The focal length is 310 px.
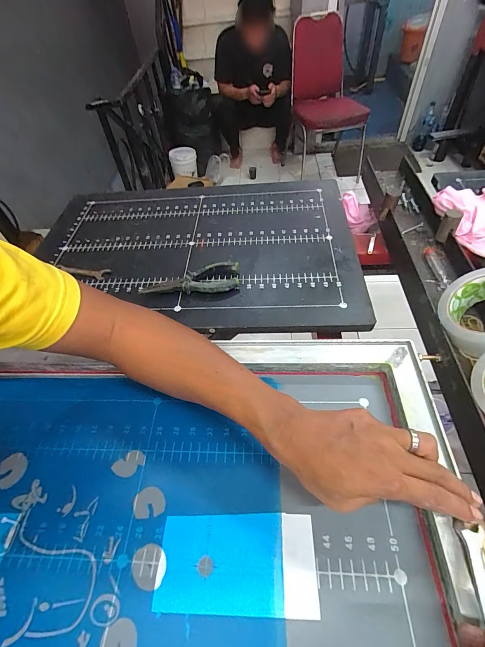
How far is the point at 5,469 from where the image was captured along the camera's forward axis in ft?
1.149

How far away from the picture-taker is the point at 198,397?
31.2 cm

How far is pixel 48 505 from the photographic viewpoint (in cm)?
32.4

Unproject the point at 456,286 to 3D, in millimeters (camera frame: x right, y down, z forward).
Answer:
(268, -47, 388)

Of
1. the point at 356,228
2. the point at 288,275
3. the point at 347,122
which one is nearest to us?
the point at 288,275

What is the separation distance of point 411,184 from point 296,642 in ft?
2.342

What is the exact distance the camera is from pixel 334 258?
519 mm

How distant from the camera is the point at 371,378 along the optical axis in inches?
14.99

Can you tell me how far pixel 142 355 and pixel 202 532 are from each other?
18.1 centimetres

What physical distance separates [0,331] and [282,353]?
0.285 meters

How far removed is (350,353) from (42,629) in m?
0.391

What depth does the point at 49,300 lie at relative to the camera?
286 mm

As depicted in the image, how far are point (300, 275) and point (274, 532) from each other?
0.349 m

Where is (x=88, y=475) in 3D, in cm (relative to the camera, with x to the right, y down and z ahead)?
(-16.9, 16.6, 33.8)

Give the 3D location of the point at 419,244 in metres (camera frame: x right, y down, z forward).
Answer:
(0.302, -0.135, 0.528)

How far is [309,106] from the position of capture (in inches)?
94.97

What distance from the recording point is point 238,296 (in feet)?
1.596

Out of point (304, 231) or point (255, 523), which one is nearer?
point (255, 523)

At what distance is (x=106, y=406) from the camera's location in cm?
38.9

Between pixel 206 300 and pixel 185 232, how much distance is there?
19.2 centimetres

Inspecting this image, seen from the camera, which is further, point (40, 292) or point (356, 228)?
point (356, 228)

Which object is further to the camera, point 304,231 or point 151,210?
point 151,210

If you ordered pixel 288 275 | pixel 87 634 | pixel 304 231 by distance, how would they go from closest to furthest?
1. pixel 87 634
2. pixel 288 275
3. pixel 304 231
